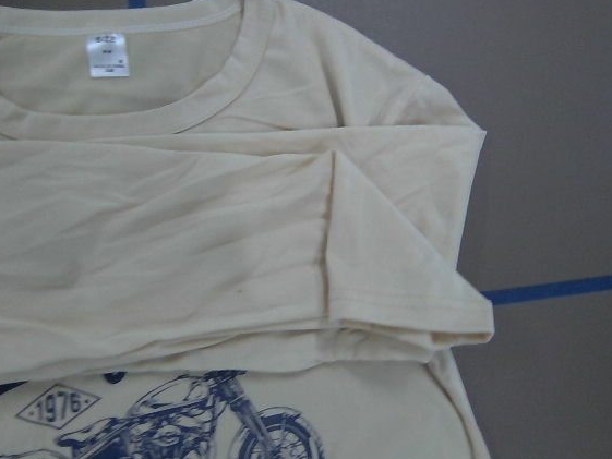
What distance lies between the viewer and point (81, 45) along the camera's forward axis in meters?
0.293

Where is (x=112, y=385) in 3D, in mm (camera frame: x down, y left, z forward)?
(83, 102, 273)

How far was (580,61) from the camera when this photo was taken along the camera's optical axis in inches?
14.14

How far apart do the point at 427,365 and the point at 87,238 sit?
0.209 m

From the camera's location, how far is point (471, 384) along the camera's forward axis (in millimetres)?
312

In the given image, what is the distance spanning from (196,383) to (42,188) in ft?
0.444

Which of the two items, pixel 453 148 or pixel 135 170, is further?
pixel 453 148

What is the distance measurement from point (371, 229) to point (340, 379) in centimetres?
9.0

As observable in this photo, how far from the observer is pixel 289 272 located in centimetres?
29.8

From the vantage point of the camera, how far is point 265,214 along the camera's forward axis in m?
0.300

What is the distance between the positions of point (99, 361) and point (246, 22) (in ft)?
0.699

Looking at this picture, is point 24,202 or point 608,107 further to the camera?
point 608,107

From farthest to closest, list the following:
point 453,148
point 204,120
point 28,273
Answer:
1. point 453,148
2. point 204,120
3. point 28,273

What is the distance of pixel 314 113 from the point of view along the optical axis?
12.44 inches

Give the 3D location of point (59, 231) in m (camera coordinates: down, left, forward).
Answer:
(0.001, 0.133, 0.278)

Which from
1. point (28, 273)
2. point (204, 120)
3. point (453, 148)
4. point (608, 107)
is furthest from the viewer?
point (608, 107)

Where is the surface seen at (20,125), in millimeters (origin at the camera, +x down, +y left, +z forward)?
(-57, 156, 281)

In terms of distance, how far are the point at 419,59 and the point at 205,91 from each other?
0.467 ft

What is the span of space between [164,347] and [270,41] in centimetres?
19.1

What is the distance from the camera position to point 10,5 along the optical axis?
0.949 ft

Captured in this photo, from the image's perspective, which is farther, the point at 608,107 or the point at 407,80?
the point at 608,107

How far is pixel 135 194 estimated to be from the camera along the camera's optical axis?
0.287 metres

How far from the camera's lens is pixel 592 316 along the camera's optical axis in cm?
33.4
